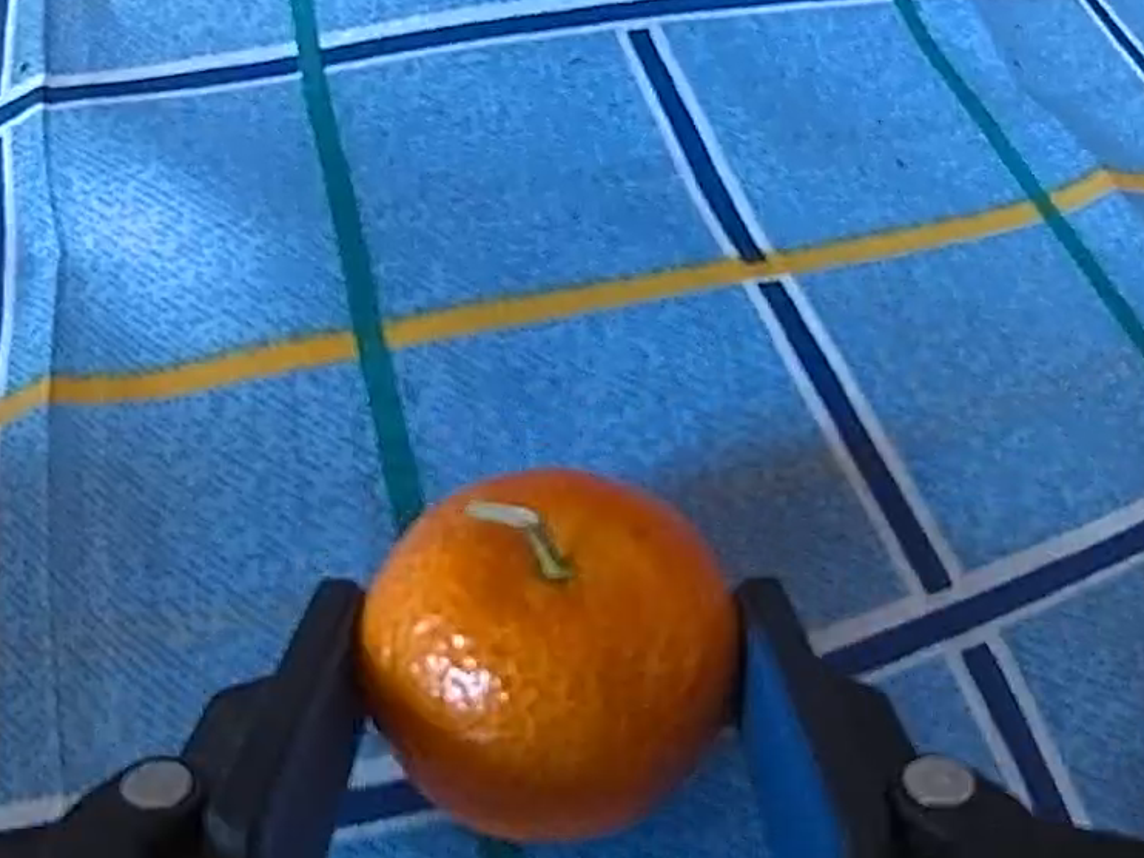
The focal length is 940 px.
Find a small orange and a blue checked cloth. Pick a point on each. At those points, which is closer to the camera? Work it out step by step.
Small orange: at (554, 622), depth ≈ 9.4 cm
Blue checked cloth: at (31, 239), depth ≈ 17.4 cm
Comparison: 9.4 < 17.4
Closer to the camera: small orange
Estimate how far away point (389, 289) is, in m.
0.172
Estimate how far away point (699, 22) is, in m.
0.219
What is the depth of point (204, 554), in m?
0.138
